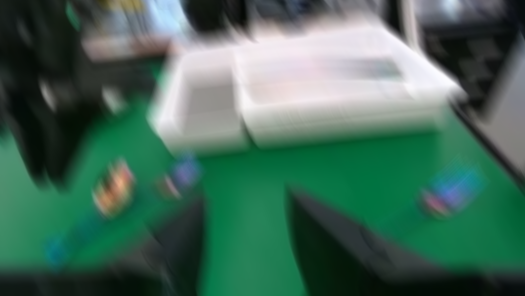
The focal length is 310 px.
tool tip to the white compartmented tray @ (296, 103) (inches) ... 13.7
